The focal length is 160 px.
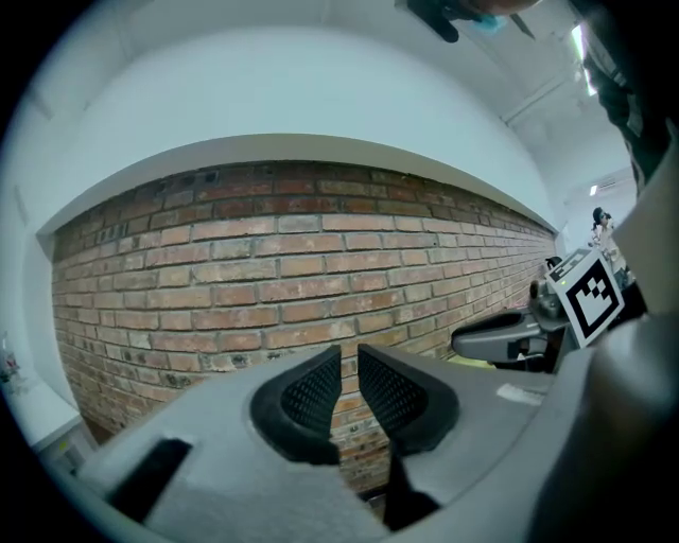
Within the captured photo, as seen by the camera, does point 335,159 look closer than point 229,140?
No

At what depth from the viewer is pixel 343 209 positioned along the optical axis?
0.453m

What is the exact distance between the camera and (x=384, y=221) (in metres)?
0.487

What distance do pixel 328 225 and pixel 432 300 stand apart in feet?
1.395

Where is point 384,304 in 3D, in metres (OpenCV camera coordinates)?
(0.122, 0.105, 0.455)

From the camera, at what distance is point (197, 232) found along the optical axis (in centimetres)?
33.9

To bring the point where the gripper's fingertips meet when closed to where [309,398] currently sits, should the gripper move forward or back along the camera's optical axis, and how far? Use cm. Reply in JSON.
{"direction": "back", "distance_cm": 4.0}

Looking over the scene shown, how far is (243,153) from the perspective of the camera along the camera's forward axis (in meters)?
0.308

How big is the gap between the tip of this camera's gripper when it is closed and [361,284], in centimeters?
33.7

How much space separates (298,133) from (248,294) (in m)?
0.399

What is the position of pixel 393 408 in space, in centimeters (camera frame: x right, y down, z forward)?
(2.7, 7.7, 6.9)

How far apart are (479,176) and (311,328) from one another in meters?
0.825

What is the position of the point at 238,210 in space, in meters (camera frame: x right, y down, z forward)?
(-0.283, -0.159, 0.374)

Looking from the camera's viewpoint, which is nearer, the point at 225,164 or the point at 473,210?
the point at 225,164

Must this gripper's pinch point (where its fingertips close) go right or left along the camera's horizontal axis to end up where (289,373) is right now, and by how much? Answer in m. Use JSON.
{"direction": "left", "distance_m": 0.034}

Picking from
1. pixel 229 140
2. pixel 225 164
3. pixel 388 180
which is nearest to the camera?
pixel 229 140

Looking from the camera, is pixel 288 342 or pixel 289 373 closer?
pixel 289 373

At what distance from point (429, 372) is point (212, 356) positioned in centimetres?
48.8

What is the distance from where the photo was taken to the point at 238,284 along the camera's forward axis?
35.9cm

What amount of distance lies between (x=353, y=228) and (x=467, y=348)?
390 millimetres

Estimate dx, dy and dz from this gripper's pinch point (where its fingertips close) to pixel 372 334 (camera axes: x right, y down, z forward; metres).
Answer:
(0.078, 0.136, 0.328)

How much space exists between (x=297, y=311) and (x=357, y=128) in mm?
492

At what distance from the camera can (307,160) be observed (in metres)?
0.435

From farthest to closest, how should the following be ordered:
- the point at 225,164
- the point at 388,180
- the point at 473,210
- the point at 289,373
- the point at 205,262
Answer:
the point at 473,210 → the point at 388,180 → the point at 225,164 → the point at 205,262 → the point at 289,373

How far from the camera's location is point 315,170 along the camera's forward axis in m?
0.442

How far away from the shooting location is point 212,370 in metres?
0.309

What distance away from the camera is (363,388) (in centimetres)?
9.9
